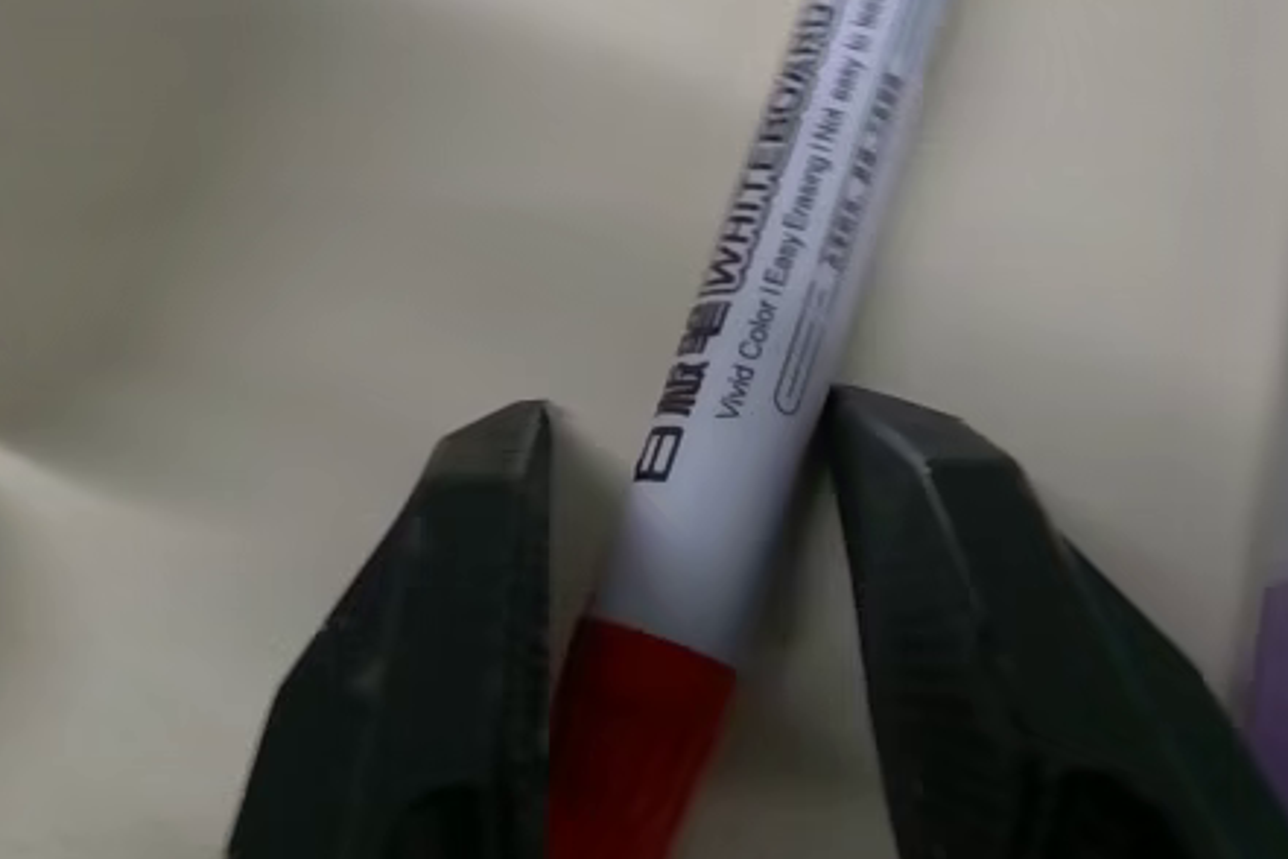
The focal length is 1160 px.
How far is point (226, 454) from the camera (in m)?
0.103
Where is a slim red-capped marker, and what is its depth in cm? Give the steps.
Pixel: (649, 670)
Endpoints: (675, 355), (822, 404)
Apparent size = sqrt((822 - 675)^2 + (404 - 355)^2) = 155 px
Actual size ≈ 1.3 cm
Distance = focal length * actual size / apparent size = 1160 * 1.3 / 155 = 9.7 cm
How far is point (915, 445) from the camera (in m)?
0.082
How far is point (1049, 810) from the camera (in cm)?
6.2
